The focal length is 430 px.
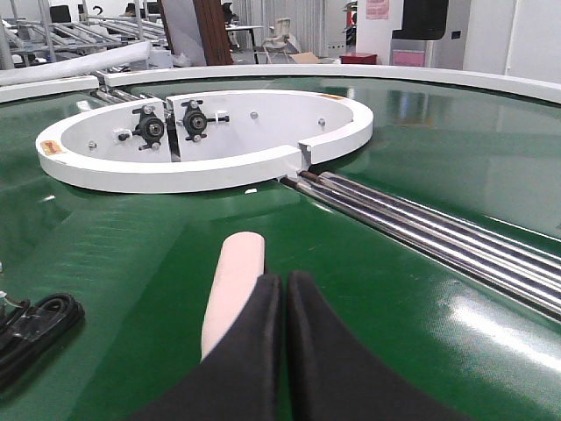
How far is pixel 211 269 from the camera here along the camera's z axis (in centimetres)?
44.8

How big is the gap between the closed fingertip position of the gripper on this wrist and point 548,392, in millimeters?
271

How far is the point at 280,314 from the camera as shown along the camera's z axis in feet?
0.346

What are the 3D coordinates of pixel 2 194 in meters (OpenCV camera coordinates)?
(-0.417, -0.002, 0.652)

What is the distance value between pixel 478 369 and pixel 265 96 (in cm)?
92.6

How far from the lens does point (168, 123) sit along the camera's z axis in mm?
1091

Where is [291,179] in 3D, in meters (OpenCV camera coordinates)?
(0.016, -0.025, 0.673)

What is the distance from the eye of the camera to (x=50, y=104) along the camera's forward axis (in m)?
1.248

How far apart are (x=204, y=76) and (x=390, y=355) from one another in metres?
1.491

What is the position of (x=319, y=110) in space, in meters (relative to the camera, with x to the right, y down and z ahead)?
(0.094, -0.209, 1.061)

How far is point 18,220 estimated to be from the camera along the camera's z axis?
566 mm

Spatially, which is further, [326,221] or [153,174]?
[153,174]

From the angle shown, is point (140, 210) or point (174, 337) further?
point (140, 210)

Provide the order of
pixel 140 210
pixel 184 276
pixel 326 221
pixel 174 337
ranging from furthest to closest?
pixel 140 210 > pixel 326 221 > pixel 184 276 > pixel 174 337

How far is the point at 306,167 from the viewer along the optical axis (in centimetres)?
69.5

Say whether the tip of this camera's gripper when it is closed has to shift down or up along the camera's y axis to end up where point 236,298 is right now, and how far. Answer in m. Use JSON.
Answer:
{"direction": "down", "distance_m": 0.044}

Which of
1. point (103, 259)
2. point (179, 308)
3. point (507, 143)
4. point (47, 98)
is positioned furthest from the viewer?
point (47, 98)

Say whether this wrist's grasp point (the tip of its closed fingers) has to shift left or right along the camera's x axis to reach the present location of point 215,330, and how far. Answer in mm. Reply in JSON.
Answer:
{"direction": "left", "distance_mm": 43}

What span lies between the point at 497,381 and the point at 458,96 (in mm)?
1050

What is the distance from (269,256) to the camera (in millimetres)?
469

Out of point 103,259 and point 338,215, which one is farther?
point 338,215

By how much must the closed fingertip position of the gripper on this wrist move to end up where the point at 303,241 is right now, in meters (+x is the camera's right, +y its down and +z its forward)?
(0.026, 0.023, 0.375)

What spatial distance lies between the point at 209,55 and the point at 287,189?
1.596 meters

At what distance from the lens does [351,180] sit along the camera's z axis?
0.676 m

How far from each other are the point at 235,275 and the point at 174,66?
78.55 inches

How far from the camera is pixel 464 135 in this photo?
86.7 centimetres

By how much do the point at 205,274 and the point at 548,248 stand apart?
363mm
